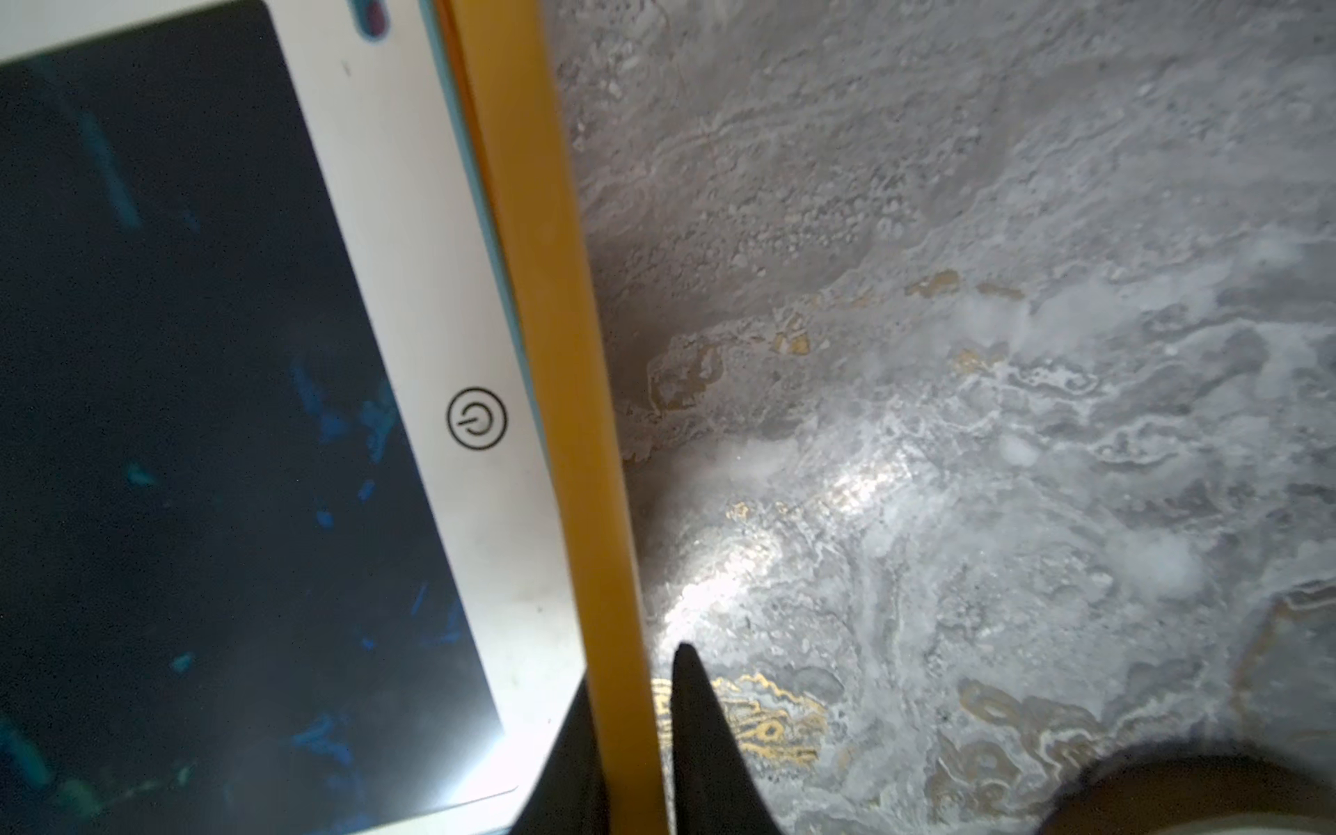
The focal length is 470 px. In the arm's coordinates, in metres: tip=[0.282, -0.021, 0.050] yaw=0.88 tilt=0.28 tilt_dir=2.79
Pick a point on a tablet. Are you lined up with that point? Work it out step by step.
Tablet: at (289, 633)
Where the gripper would land: (667, 569)
Gap right in the image ≈ -0.095 m
Gap up in the image ≈ -0.008 m
Image right, in the arm's axes = (cos(yaw), sin(yaw)) = (cos(0.88), sin(0.88)) = (0.637, 0.771)
Image up, in the arm's axes = (-sin(yaw), cos(yaw)) = (-0.771, 0.637)
Move = gap right · image right + gap up · image up = -0.095 · (0.637, 0.771) + (-0.008) · (-0.771, 0.637) = (-0.054, -0.078) m
Goal = tip + move = (0.282, -0.021) + (-0.054, -0.078) = (0.228, -0.099) m
Length of the move = √((-0.054)² + (-0.078)²) = 0.095 m
Lined up (within 0.02 m)? 0.095 ≥ 0.02, so no
